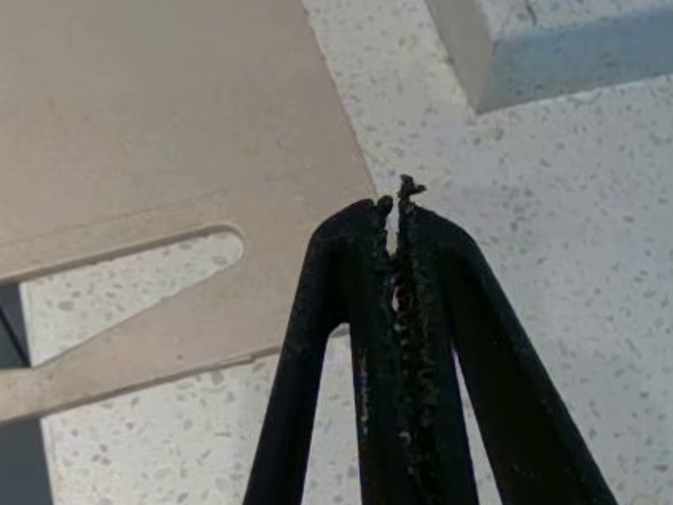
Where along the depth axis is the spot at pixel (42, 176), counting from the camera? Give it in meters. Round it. That's 0.35m.
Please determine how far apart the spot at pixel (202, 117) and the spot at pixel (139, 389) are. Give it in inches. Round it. About 4in apart.
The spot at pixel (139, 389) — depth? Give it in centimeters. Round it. Roughly 32cm from the viewpoint.
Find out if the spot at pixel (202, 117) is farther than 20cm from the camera Yes
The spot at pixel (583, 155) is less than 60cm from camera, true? Yes
